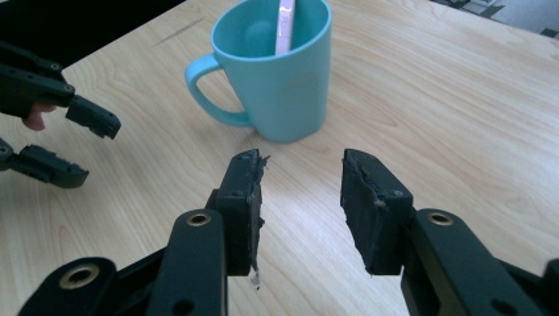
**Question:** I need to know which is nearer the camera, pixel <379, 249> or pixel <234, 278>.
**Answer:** pixel <379, 249>

